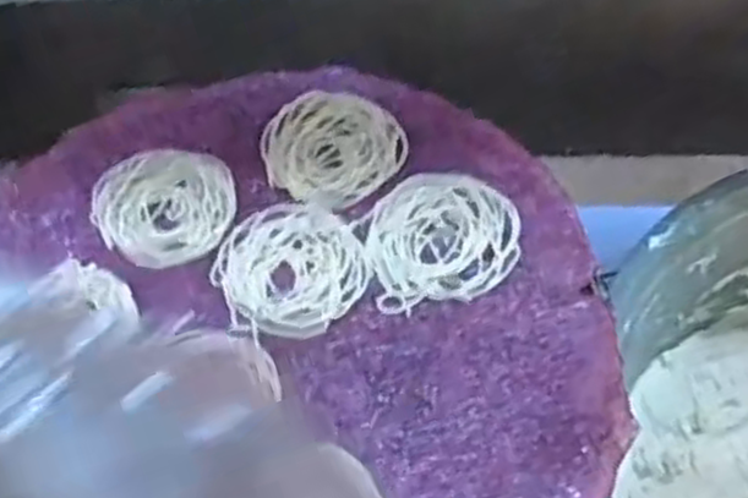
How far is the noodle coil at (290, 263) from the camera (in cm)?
50.1
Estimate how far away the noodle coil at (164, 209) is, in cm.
52.3
